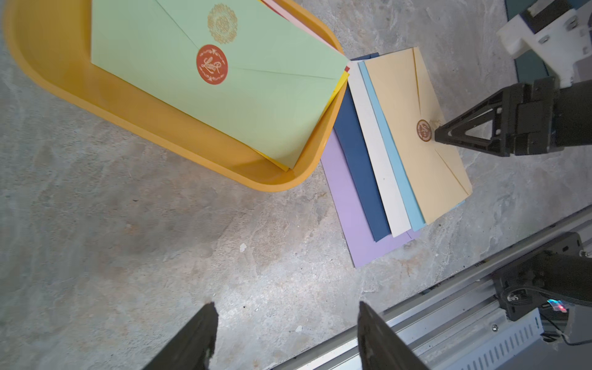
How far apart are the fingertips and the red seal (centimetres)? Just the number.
20.2
